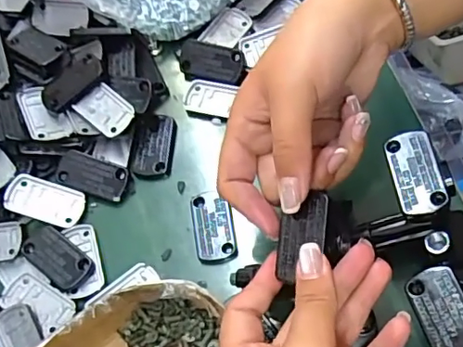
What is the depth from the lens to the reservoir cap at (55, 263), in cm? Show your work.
Opposite edges: (28, 226), (86, 284)
True size across the view: about 5.6 cm
Size in the image = sqrt((86 - 28)^2 + (284 - 226)^2) = 82 px
Focal length: about 530 px
Distance = focal length * true size / size in the image = 530 * 5.6 / 82 = 36.2 cm
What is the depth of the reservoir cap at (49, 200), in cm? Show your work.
Opposite edges: (5, 188), (83, 214)
True size across the view: about 5.8 cm
Size in the image = sqrt((83 - 5)^2 + (214 - 188)^2) = 82 px
Distance = focal length * true size / size in the image = 530 * 5.8 / 82 = 37.5 cm
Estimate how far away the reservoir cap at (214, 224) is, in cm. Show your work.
Opposite edges: (209, 193), (219, 264)
True size across the view: about 5.0 cm
Size in the image = sqrt((219 - 209)^2 + (264 - 193)^2) = 72 px
Distance = focal length * true size / size in the image = 530 * 5.0 / 72 = 36.8 cm
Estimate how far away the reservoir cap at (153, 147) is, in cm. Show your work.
Opposite edges: (158, 114), (147, 180)
True size across the view: about 4.9 cm
Size in the image = sqrt((158 - 147)^2 + (180 - 114)^2) = 67 px
Distance = focal length * true size / size in the image = 530 * 4.9 / 67 = 38.8 cm
